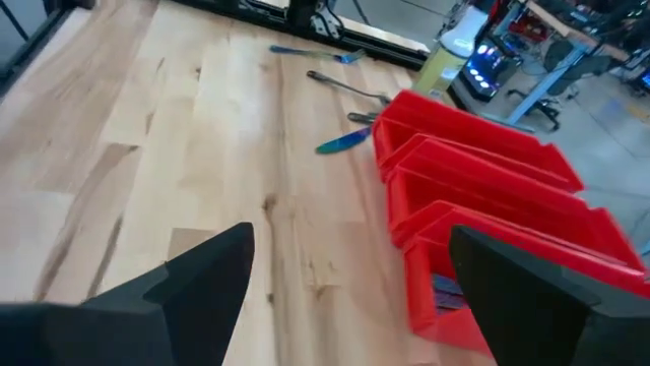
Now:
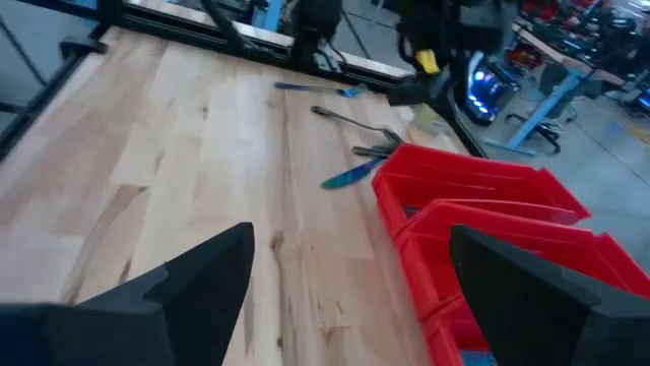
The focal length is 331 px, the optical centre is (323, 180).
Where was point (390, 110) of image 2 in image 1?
[388, 77]
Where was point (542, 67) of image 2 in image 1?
[548, 43]
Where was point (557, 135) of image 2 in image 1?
[556, 112]
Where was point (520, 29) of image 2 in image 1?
[526, 1]
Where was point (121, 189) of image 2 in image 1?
[111, 147]
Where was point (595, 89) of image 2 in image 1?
[600, 66]
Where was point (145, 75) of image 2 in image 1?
[135, 33]
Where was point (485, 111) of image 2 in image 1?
[486, 86]
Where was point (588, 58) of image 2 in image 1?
[594, 32]
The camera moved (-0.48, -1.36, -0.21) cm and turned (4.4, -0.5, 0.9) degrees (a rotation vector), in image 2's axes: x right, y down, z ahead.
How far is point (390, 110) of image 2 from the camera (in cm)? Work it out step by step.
In image 1: (388, 77)
Lens distortion: small
Corrected for the turn = (388, 77) rotated by (-4.4, 0.5, -0.9) degrees = (388, 103)
Parallax in y = 103 - 110 = -7 px, too small to triangulate
Depth ≈ 72.1 cm
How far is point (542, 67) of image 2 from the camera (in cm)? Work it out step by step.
In image 1: (548, 43)
Lens distortion: small
Corrected for the turn = (548, 43) rotated by (-4.4, 0.5, -0.9) degrees = (544, 68)
Parallax in x = 544 - 542 = 2 px, too small to triangulate
Depth ≈ 336.8 cm
